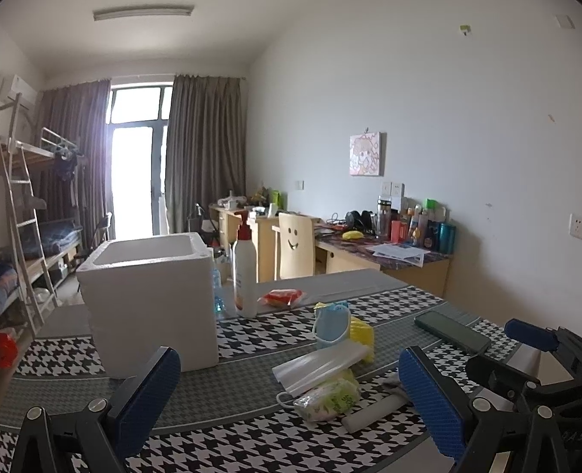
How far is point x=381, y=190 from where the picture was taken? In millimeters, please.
1475 mm
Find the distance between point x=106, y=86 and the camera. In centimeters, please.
241.2 cm
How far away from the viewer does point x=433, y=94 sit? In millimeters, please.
1073 mm
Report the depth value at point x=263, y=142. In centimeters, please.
294.3 cm
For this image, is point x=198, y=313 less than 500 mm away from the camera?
yes
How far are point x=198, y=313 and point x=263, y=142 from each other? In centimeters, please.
292.6 cm
